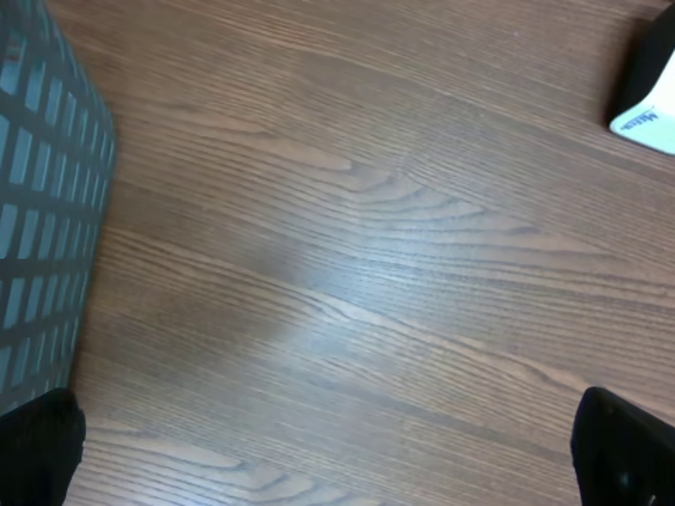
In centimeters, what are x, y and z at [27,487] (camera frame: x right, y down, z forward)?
(-5.6, 4.3, 7.8)

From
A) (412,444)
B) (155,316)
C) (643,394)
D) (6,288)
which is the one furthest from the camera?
(643,394)

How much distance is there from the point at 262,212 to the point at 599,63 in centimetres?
35.5

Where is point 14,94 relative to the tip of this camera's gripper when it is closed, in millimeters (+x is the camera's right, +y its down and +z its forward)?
(-130, -101, 89)

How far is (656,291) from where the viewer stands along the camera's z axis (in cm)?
45.7

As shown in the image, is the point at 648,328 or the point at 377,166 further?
the point at 648,328

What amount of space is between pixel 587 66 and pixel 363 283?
30.1 centimetres

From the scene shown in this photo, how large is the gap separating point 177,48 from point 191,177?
11.7 cm

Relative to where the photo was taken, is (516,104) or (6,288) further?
(516,104)

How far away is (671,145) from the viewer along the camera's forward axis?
0.442 m

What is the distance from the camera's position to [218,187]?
0.398 meters

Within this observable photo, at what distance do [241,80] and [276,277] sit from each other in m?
0.179

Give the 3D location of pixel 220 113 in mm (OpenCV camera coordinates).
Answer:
(-105, -125, 400)

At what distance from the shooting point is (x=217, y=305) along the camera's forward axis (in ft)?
1.296

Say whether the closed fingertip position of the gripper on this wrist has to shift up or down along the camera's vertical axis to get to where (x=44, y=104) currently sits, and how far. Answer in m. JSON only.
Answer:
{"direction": "up", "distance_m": 0.108}

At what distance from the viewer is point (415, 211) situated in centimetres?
42.4

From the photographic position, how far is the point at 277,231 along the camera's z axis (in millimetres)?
405

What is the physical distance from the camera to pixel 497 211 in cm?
43.5

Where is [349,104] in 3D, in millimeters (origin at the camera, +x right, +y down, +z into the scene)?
(10, -135, 418)

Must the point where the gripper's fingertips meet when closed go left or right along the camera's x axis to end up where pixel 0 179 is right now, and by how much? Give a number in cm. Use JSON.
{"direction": "left", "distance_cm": 13.5}

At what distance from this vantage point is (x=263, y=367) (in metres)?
0.399

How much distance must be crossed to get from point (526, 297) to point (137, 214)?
362mm

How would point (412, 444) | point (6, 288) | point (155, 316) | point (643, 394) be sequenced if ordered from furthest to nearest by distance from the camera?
point (643, 394), point (412, 444), point (155, 316), point (6, 288)

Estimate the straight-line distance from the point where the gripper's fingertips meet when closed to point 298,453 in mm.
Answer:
340

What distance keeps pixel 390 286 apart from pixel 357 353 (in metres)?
0.067

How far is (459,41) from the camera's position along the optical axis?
17.13 inches

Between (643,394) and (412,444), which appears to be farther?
(643,394)
